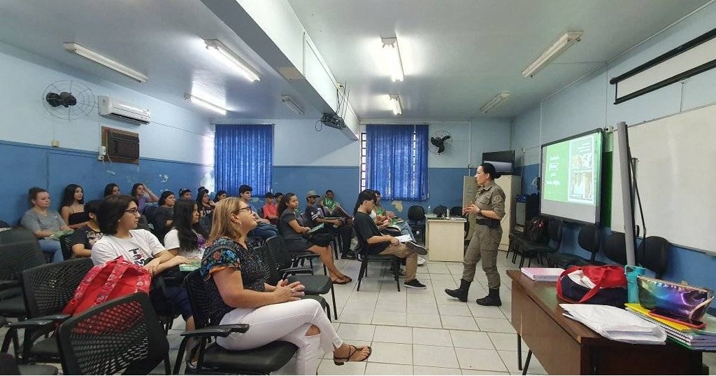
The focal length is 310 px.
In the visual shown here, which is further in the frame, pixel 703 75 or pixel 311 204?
pixel 311 204

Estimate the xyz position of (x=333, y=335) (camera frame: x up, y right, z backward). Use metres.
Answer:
(-0.91, -0.15, -1.95)

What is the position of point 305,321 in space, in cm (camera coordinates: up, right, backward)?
(-76, -30, -178)

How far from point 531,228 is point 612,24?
3.18 meters

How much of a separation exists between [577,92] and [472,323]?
4.09 metres

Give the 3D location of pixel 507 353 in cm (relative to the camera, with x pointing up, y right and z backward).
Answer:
(-136, 124, -259)

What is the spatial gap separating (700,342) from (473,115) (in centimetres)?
685

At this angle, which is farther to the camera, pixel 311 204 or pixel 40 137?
pixel 311 204

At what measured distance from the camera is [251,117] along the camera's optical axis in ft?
26.6

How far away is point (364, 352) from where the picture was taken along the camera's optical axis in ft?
7.04

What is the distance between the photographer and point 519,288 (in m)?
2.24

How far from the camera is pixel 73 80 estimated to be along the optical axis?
4.80 metres

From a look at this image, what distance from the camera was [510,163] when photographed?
268 inches

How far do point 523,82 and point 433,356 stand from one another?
14.8ft

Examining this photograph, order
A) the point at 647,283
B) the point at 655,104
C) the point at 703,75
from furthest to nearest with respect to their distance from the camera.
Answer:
the point at 655,104 > the point at 703,75 > the point at 647,283

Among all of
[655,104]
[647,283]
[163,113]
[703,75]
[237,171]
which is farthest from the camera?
[237,171]

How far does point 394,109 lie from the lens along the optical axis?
21.4 feet

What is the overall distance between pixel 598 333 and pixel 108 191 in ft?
21.1

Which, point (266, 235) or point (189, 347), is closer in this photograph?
point (189, 347)

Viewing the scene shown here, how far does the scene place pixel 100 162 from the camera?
524 centimetres

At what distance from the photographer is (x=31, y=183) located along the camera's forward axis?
14.2ft

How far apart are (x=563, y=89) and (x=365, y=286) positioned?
4.67 m

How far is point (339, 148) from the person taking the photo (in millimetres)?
8156
